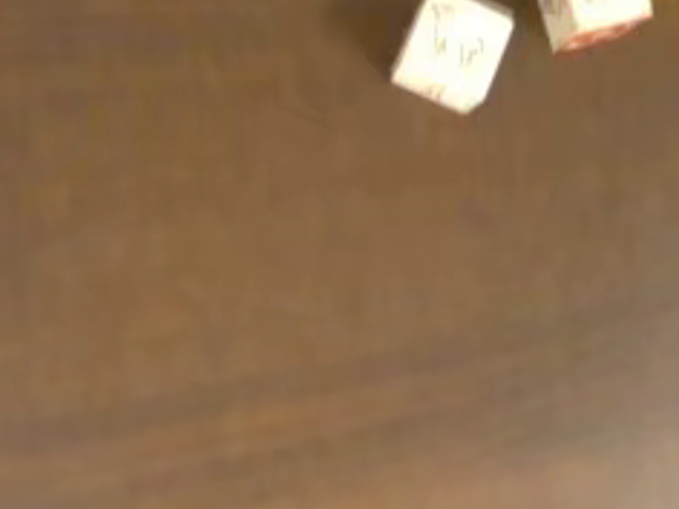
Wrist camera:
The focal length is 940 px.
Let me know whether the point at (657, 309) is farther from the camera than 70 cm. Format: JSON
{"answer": false}
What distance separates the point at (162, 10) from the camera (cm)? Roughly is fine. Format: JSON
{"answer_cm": 33}
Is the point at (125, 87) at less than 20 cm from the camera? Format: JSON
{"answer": false}
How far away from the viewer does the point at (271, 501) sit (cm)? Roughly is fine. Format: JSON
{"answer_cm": 33}
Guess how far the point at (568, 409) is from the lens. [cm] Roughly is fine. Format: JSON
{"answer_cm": 34}
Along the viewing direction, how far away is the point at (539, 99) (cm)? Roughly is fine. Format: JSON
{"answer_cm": 34}
